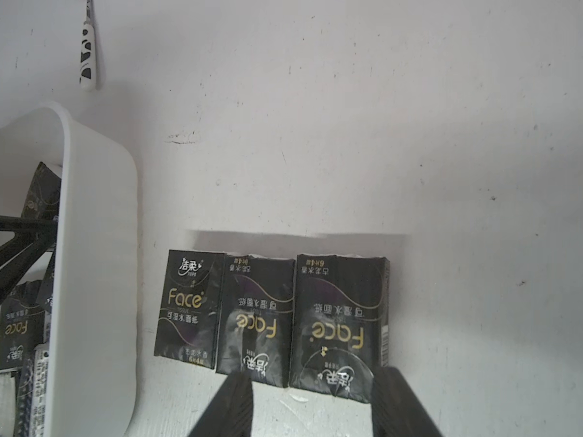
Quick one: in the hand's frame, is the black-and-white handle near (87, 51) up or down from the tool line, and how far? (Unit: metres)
up 0.059m
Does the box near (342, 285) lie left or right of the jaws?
right
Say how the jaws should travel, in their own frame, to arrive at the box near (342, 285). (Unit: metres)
right 0.024m, down 0.020m and forward 0.060m
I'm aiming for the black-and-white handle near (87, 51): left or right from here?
left
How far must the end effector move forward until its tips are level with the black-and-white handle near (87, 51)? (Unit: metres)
around 0.282m
